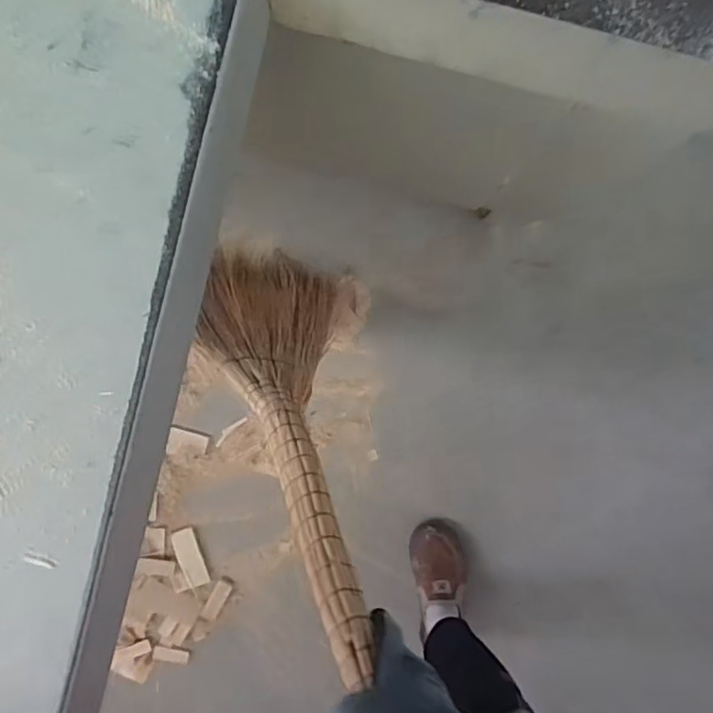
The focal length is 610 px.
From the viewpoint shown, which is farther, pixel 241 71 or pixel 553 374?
pixel 553 374

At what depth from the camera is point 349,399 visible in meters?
1.084

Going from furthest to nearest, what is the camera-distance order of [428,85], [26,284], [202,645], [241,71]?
[202,645]
[428,85]
[241,71]
[26,284]

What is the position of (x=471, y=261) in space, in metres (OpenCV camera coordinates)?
(0.203, -0.168, 1.078)

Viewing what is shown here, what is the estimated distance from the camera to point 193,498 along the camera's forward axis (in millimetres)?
1067

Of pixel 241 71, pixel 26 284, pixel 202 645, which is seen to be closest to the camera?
pixel 26 284

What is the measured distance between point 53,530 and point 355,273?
82.8 centimetres

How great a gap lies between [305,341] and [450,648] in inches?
19.52

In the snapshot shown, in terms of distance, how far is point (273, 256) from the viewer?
1.066 m

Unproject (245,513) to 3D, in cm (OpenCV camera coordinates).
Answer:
(-19.5, 27.6, 107.1)

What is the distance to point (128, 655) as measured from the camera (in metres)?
1.061

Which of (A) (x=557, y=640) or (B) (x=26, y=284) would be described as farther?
(A) (x=557, y=640)

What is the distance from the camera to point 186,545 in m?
1.055

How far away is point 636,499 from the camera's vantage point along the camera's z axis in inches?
44.57

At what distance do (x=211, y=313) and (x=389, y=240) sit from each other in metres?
0.346

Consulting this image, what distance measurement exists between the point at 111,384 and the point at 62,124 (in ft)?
0.421

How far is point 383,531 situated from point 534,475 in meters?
0.312

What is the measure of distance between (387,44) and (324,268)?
2.354 ft

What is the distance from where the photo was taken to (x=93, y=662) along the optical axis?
12.71 inches

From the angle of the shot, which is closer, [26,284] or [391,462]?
[26,284]

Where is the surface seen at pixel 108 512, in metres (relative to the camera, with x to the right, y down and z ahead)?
(-0.121, 0.077, 0.299)

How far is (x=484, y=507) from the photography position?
1.157 m

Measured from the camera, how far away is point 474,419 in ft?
3.710
